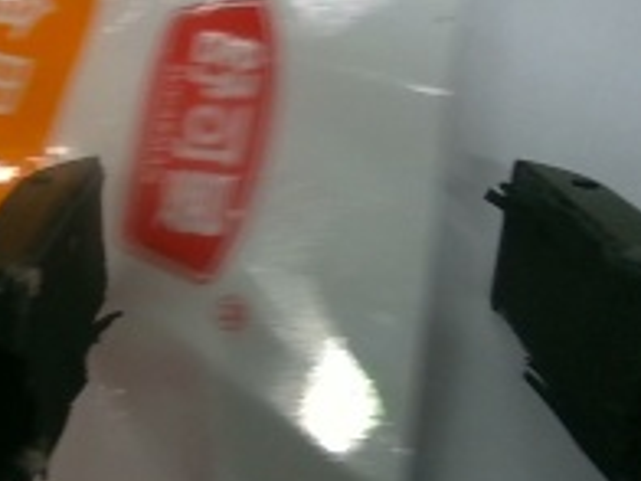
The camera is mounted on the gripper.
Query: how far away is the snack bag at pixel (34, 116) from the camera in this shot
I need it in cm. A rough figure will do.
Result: 11 cm
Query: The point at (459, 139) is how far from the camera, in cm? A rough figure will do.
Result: 13 cm
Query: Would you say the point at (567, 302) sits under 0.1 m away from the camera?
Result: Yes
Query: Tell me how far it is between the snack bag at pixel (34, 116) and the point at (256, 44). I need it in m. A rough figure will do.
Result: 0.04 m
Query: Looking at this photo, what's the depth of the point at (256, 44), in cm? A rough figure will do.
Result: 11 cm
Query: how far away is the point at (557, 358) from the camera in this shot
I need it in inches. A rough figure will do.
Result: 3 in
